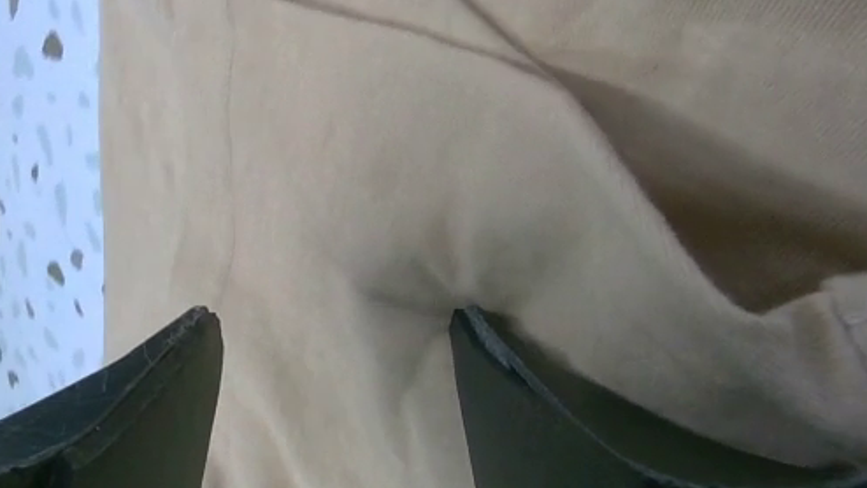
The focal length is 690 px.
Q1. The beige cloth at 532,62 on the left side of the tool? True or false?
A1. false

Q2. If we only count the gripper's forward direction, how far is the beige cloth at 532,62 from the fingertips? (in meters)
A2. 0.024

